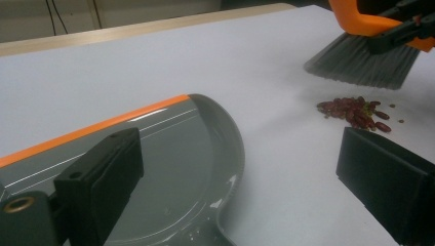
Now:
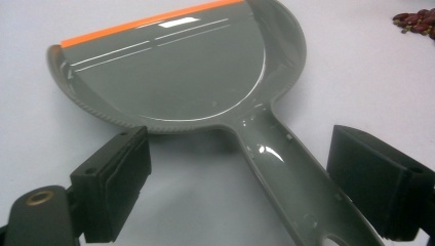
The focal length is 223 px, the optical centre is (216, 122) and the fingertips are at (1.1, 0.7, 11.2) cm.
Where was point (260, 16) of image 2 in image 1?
[204, 114]
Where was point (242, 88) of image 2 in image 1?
[192, 195]
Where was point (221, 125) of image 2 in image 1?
[171, 241]
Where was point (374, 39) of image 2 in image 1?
[305, 125]
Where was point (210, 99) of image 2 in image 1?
[163, 206]
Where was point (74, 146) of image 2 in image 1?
out of view
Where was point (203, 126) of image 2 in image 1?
[157, 244]
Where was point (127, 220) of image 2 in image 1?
out of view
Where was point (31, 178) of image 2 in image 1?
out of view
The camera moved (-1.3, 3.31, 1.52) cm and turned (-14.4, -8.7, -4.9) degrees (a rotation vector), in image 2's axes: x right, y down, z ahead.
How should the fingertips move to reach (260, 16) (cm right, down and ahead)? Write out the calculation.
Same point in image 1: (204, 114)
Lens distortion: small
With the camera's turn undone = (204, 114) rotated by (14.4, 8.7, 4.9) degrees = (242, 56)
Parallax in y = 56 - 16 = 40 px
Pixels from centre = 56 - 122 = -66 px
Depth = (focal length * move down - pixels from centre * move ahead) / parallax = (223 * 3.31 - (-66) * 1.52) / 40 = (738.13 - (-100.32)) / 40 = 838.45 / 40 = 21.0 cm
Right of the camera = (x - centre x) * depth / focal length = (260 - 216) * 21.0 / 223 = 4.1 cm
Down from the camera = (y - centre y) * depth / focal length = (16 - 122) * 21.0 / 223 = -10.0 cm
From the fingertips = (right, down, depth) - fingertips = (4.1, -10.0, 21.0) - (1.1, 0.7, 11.2) = (3.0, -10.7, 9.8) cm
If I closed now, would that point be between the fingertips? no
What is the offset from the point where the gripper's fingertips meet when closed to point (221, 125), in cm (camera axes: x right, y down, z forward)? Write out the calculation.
Same point in image 1: (171, 241)
Lens distortion: small
With the camera's turn undone = (171, 241) rotated by (14.4, 8.7, 4.9) degrees = (201, 172)
Parallax in y = 172 - 125 = 47 px
Pixels from centre = 172 - 122 = 50 px
Depth = (focal length * move down - pixels from centre * move ahead) / parallax = (223 * 3.31 - 50 * 1.52) / 47 = (738.13 - 76) / 47 = 662.13 / 47 = 14.1 cm
Right of the camera = (x - centre x) * depth / focal length = (221 - 216) * 14.1 / 223 = 0.3 cm
Down from the camera = (y - centre y) * depth / focal length = (125 - 122) * 14.1 / 223 = 0.2 cm
From the fingertips = (right, down, depth) - fingertips = (0.3, 0.2, 14.1) - (1.1, 0.7, 11.2) = (-0.8, -0.5, 2.9) cm
If I closed now, would that point be between the fingertips? no
